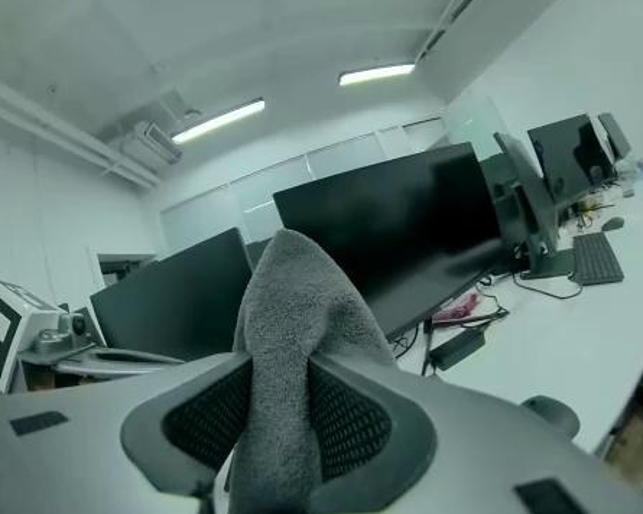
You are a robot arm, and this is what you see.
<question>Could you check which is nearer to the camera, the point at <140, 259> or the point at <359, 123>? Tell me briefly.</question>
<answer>Looks like the point at <140, 259>.</answer>
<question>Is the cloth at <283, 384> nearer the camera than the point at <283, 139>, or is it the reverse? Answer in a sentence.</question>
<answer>The cloth at <283, 384> is in front.</answer>
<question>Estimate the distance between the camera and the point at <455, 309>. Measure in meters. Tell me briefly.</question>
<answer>Maybe 0.61m.</answer>
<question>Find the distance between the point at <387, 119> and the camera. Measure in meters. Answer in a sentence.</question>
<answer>It's about 3.22m away.</answer>
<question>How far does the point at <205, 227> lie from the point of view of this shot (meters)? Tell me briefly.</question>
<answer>Around 2.81m.</answer>
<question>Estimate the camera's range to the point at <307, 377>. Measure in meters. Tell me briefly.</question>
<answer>About 0.10m from the camera.</answer>
